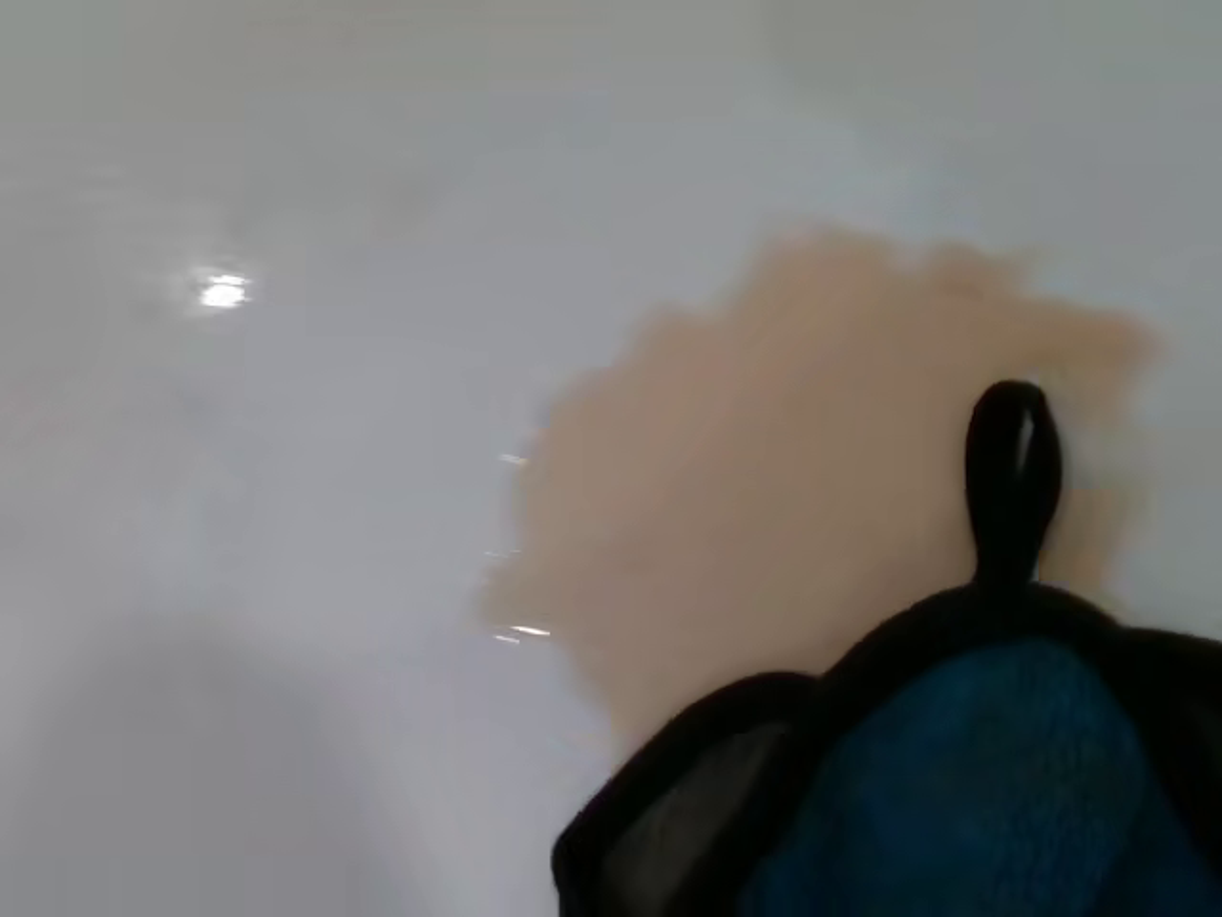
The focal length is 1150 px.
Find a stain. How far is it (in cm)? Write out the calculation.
Position in the image: (739, 495)
Edge pixels: (568, 653), (1024, 262)
Size in pixels = √((1024 − 568)² + (653 − 262)²) = 601 px
Real size ≈ 10.7 cm
Distance from the camera = focal length × real size / size in pixels = 1150 × 10.7 / 601 = 20.5 cm
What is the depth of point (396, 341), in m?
0.223
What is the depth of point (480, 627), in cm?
21.2
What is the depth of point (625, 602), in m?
0.209
